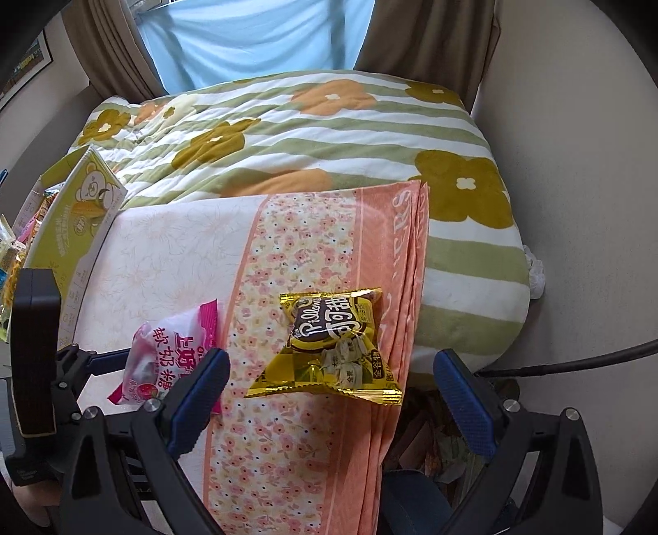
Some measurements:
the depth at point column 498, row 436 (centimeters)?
Roughly 5.5 cm from the viewpoint.
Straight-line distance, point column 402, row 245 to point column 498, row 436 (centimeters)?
roughly 17.4 cm
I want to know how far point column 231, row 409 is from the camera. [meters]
0.181 m from the camera.
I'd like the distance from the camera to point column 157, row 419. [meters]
Estimated at 0.058 m.
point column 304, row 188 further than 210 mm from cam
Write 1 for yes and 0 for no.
1
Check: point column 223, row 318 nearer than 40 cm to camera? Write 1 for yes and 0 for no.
1
